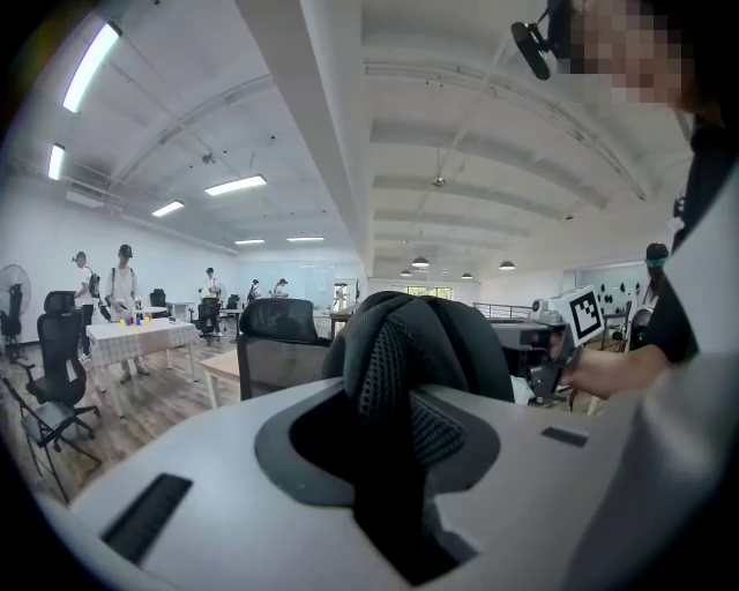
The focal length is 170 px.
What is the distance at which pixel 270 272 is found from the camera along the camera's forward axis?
5.645 metres

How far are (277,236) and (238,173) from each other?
9.893 ft

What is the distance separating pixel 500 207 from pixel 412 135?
3.597 metres

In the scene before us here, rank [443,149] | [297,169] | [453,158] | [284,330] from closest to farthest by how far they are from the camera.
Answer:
1. [284,330]
2. [443,149]
3. [453,158]
4. [297,169]

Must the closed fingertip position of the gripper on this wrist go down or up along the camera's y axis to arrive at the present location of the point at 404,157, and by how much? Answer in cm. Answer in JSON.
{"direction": "up", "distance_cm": 265.6}

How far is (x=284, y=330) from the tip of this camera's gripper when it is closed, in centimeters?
67.4

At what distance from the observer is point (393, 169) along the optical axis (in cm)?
319.4

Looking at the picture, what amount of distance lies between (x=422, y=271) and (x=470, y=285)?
86.67 inches

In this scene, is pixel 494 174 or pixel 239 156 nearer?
pixel 239 156

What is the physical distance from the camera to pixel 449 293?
6.627 meters

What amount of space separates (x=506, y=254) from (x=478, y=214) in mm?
2671

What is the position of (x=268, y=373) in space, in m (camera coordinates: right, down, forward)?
(-0.483, 0.377, 0.703)

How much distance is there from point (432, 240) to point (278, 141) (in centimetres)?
530.2

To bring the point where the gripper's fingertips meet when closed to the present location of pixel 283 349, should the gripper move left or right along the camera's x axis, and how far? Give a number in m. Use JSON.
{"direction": "left", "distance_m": 0.404}

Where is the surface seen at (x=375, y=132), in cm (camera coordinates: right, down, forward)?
(6.1, -246.4, 209.3)

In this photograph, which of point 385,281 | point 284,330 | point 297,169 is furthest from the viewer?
point 385,281

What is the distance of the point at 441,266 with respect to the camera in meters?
6.512

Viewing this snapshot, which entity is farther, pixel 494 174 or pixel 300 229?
pixel 300 229

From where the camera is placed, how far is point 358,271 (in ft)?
19.447

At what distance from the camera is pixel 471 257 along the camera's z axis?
6343 millimetres

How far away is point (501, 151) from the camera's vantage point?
2001 mm

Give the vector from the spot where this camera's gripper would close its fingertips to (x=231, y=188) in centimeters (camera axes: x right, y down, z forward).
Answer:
(-231.5, -177.6, 203.4)

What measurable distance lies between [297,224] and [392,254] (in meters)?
3.611

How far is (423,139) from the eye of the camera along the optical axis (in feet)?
6.890

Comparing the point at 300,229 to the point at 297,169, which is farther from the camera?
the point at 300,229

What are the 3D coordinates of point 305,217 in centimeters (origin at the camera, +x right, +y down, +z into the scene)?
(-226.1, -258.3, 544.8)

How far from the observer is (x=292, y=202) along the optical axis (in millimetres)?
4421
